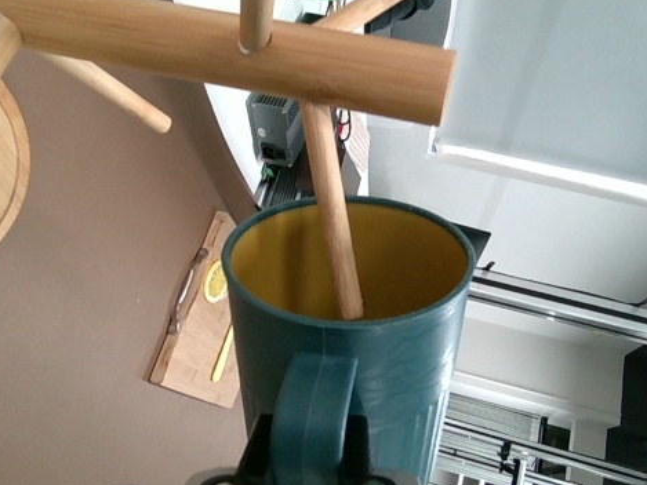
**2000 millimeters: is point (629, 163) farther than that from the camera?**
yes

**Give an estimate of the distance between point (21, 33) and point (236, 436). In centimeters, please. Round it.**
around 100 centimeters

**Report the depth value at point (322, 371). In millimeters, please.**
around 136 millimeters

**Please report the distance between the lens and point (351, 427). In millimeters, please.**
around 149 millimeters

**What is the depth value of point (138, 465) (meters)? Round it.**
around 0.68 meters

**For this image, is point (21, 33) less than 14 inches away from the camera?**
yes

